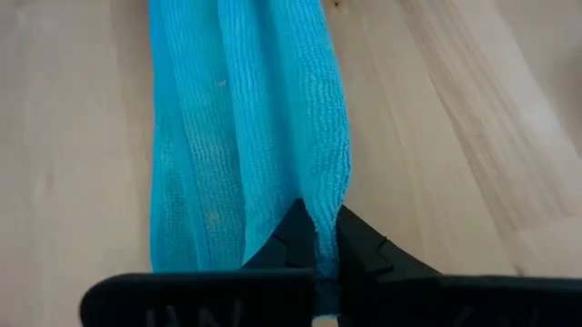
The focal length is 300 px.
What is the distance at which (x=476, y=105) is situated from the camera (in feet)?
0.421

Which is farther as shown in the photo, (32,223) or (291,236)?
(32,223)

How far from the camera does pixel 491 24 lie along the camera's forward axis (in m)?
0.138

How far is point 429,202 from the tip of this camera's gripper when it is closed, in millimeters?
46

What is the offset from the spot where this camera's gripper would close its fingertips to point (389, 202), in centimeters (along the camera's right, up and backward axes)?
(2.9, 0.5, -0.9)

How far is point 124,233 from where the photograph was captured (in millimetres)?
116

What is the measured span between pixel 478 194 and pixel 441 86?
0.049m

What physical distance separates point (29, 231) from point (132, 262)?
0.148 ft

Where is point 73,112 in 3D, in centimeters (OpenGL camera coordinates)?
(-9.7, 2.4, -12.8)

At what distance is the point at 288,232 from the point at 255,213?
3.0 cm

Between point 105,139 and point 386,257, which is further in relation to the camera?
point 105,139

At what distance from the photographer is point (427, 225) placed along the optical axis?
0.116 m

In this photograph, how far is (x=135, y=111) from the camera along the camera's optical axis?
0.421 feet

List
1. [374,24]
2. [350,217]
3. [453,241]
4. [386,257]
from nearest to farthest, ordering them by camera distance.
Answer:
[386,257]
[350,217]
[453,241]
[374,24]

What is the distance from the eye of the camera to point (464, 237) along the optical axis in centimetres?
11.5

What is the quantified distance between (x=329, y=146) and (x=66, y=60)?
0.422 feet

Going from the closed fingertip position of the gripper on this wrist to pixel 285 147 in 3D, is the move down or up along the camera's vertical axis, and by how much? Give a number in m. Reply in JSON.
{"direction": "up", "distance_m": 0.026}

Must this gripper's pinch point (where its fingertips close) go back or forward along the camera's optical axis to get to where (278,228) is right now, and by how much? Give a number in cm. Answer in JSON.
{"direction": "back", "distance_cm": 2.7}

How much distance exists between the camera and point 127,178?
4.76 inches

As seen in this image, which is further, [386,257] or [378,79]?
[378,79]

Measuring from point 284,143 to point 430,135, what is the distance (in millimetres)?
64

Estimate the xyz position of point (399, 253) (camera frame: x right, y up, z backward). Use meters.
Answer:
(0.024, -0.020, -0.066)

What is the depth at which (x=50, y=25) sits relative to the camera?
0.138 meters

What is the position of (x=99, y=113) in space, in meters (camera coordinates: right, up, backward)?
(-0.085, 0.023, -0.128)

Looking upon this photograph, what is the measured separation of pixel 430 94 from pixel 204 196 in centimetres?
10.6

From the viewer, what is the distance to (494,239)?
0.115m

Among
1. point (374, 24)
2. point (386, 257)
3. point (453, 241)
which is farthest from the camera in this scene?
point (374, 24)
